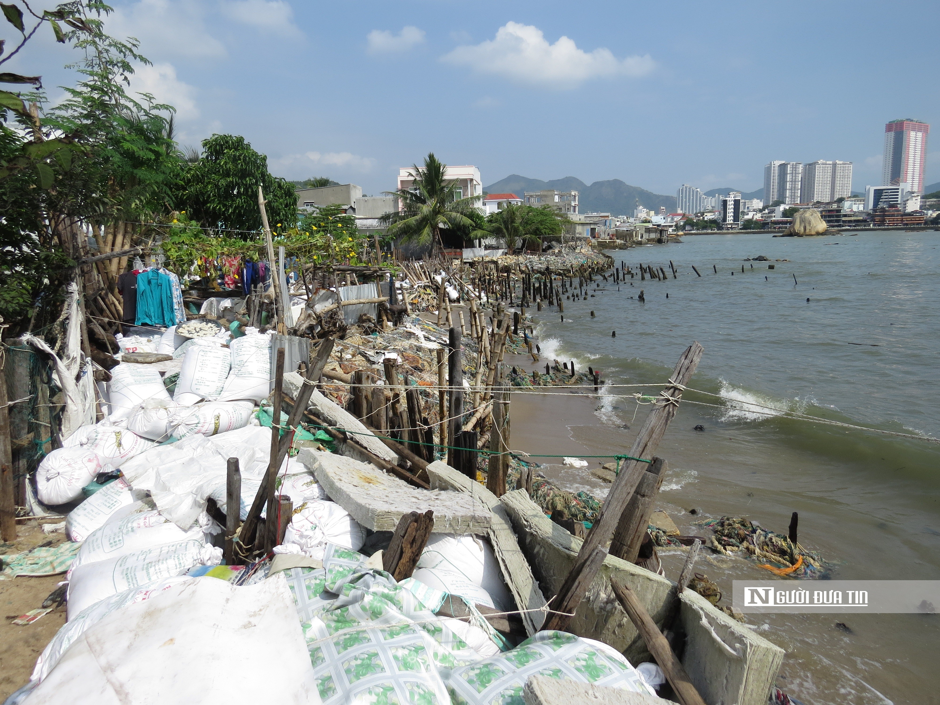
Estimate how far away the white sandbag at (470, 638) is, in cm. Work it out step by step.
Edges: (444, 616), (490, 656)
Real size ≈ 30.1 cm
Size in pixels = sqrt((490 - 444)^2 + (656 - 616)^2) = 61 px
Focal length ≈ 560 px
Distance from the camera = focal length * real size / size in pixels = 560 * 30.1 / 61 = 276.3 cm
